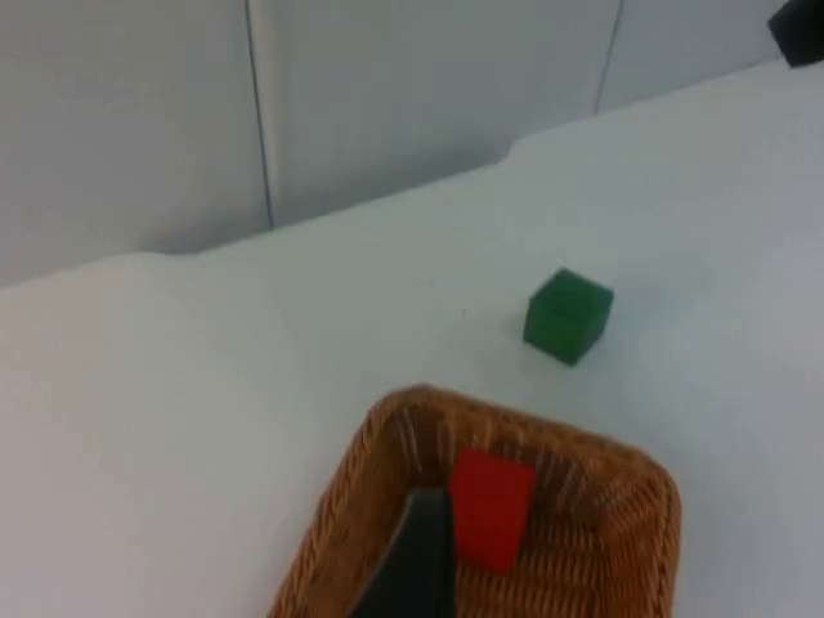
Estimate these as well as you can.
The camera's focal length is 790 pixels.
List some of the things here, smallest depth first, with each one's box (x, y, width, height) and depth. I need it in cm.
1. red block: [449, 449, 87, 125]; 46.1 cm
2. brown wicker basket: [269, 388, 411, 230]; 50.3 cm
3. green cube: [524, 269, 90, 97]; 59.6 cm

